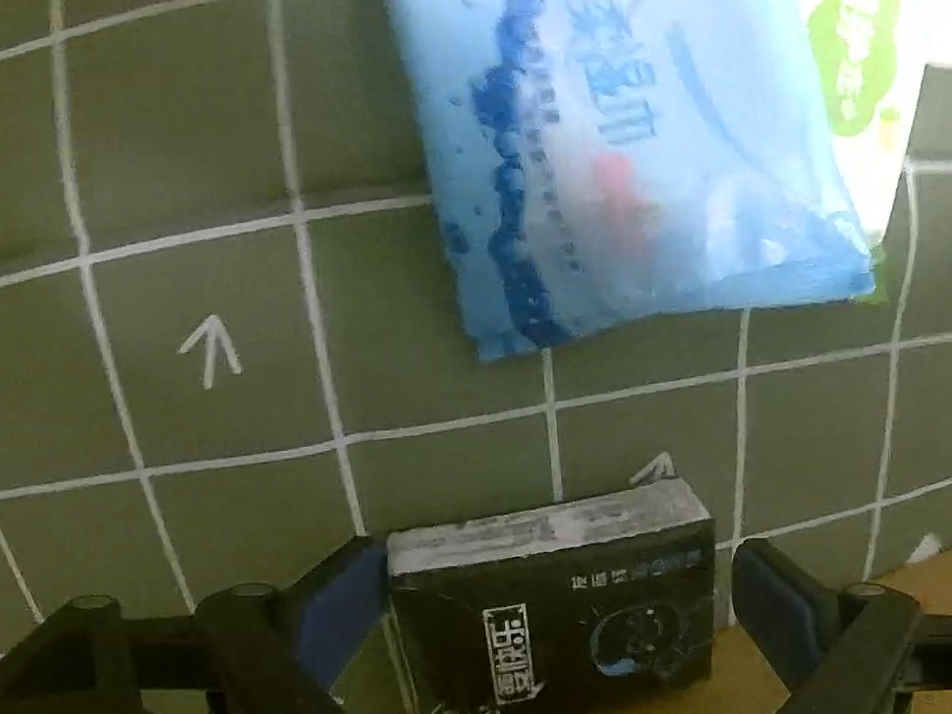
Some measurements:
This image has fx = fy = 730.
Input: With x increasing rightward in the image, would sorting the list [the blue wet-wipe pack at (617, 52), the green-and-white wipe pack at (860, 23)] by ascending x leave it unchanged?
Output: yes
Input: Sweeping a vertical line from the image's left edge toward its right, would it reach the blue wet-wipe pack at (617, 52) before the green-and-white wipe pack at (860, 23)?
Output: yes
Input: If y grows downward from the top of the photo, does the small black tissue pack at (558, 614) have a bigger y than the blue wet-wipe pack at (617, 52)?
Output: yes
